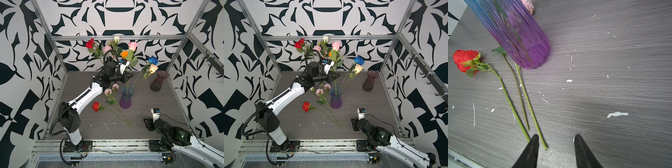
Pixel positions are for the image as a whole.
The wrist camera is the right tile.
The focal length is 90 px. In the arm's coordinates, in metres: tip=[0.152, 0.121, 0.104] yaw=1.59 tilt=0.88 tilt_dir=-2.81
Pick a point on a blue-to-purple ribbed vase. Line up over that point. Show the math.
Blue-to-purple ribbed vase: pixel (518, 33)
Where the gripper would land: (574, 130)
Offset right in the picture ≈ -0.082 m
Offset up in the picture ≈ 0.170 m
Picture right, in the arm's axes = (cos(yaw), sin(yaw)) = (cos(1.59), sin(1.59)) = (-0.019, 1.000)
Picture up, in the arm's axes = (-sin(yaw), cos(yaw)) = (-1.000, -0.019)
Move = offset right × picture right + offset up × picture up = -0.082 × (-0.019, 1.000) + 0.170 × (-1.000, -0.019) = (-0.168, -0.085) m
Target = tip + move = (0.152, 0.121) + (-0.168, -0.085) = (-0.016, 0.036) m
Length of the move = √((-0.168)² + (-0.085)²) = 0.188 m
Lined up already (within 0.02 m)? 0.188 ≥ 0.02, so no
